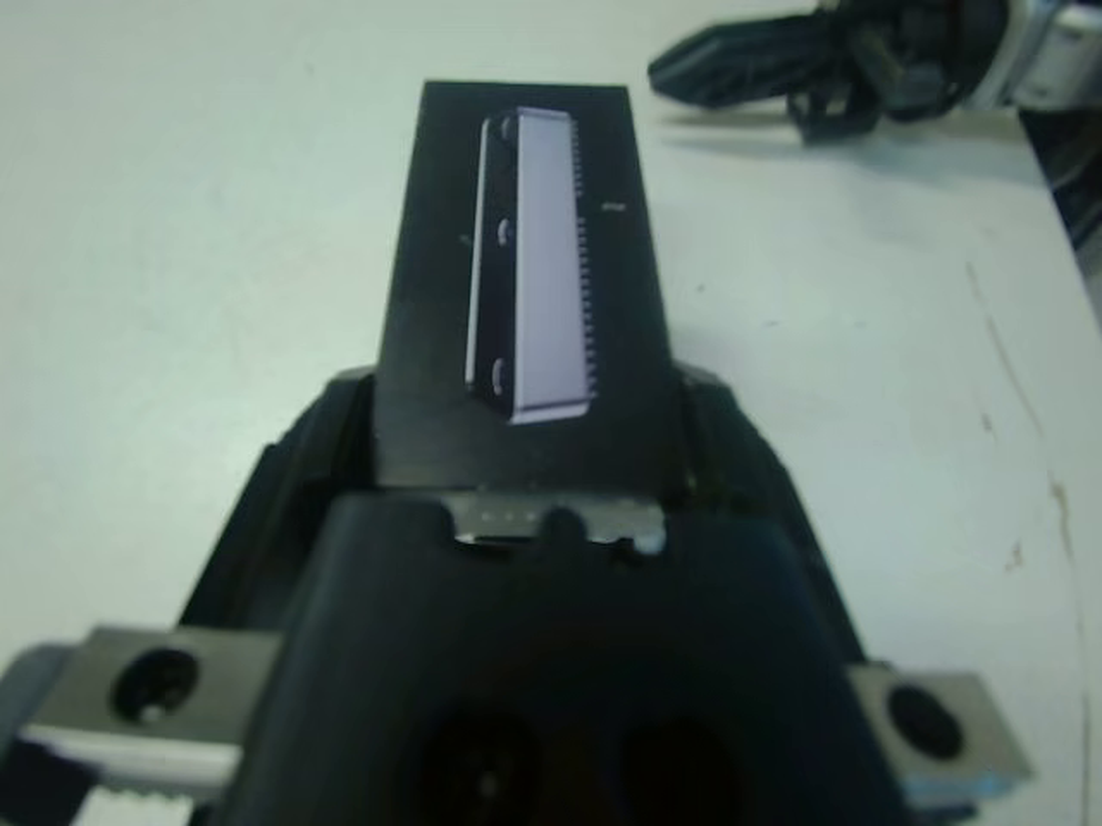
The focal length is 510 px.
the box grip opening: 5.5 cm
